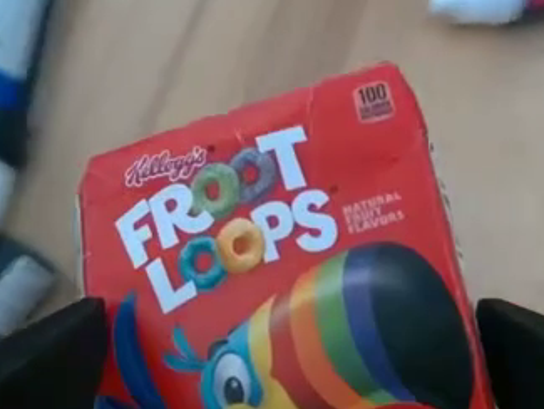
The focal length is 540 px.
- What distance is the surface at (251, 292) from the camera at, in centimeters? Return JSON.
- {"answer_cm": 9.5}
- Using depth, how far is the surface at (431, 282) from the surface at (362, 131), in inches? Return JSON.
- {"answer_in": 1.1}
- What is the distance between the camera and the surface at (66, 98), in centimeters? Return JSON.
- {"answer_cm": 15.9}
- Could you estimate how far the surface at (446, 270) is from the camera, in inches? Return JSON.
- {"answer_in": 3.5}
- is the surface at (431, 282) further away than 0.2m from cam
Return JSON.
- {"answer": false}
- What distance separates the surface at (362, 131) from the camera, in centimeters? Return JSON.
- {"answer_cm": 9.7}
